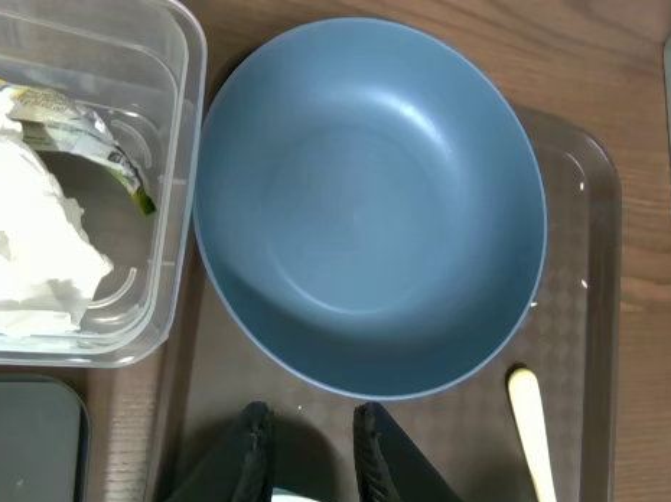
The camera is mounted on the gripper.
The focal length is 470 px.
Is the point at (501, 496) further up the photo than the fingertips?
No.
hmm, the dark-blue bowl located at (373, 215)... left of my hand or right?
The answer is right.
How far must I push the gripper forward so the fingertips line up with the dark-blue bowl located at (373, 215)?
Close to 20cm.
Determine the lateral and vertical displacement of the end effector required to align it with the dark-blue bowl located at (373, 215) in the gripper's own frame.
Move 4cm to the right and 3cm down.
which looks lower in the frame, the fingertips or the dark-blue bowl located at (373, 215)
The fingertips are lower in the frame.
